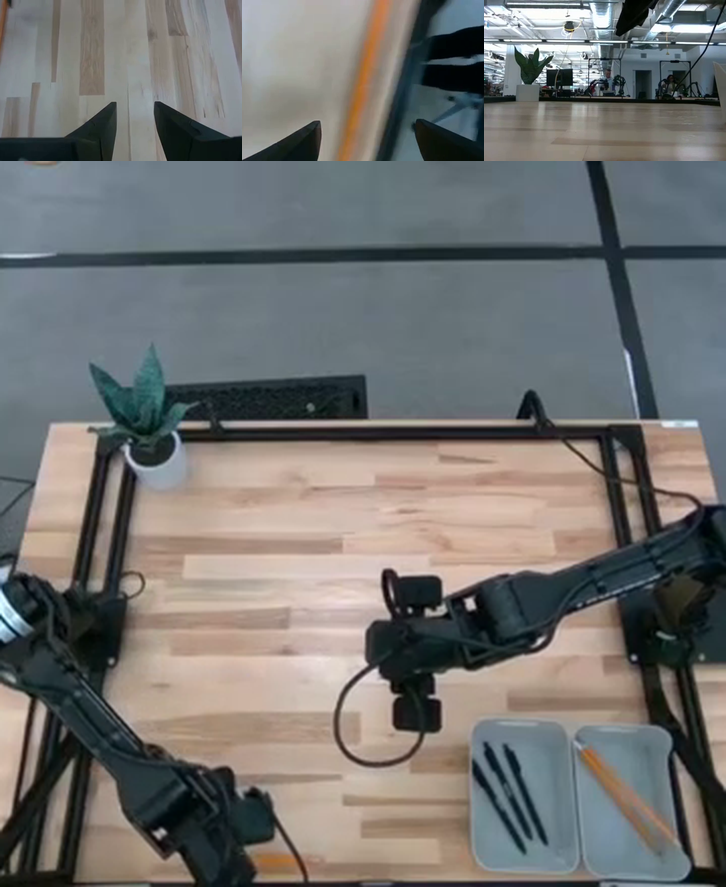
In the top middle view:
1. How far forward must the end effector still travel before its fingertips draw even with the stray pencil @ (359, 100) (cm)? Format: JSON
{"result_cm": 2.7}
